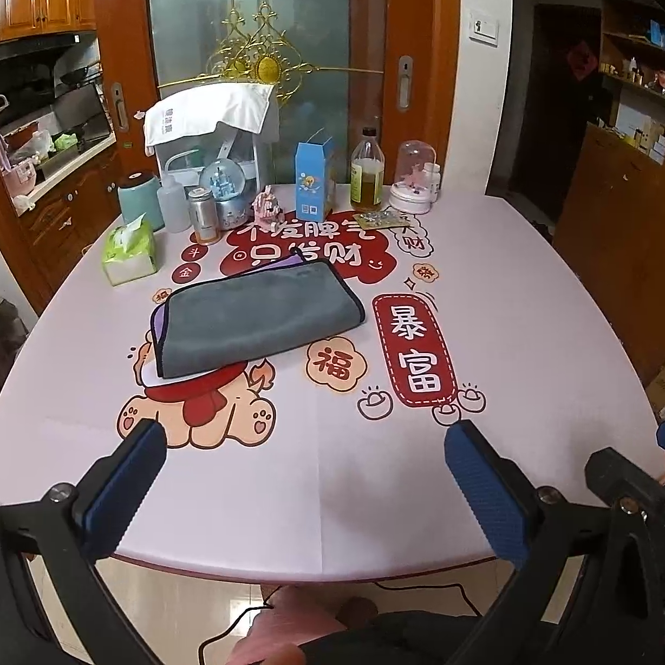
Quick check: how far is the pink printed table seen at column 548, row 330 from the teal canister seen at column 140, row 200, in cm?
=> 86.7 cm
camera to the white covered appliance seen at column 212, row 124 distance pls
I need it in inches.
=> 23.3 in
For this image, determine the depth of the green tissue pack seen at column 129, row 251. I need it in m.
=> 0.558 m
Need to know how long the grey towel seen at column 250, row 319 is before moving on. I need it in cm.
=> 30.5 cm
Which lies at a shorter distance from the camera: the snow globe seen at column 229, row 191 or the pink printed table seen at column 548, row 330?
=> The pink printed table
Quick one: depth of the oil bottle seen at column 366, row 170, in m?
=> 0.665 m
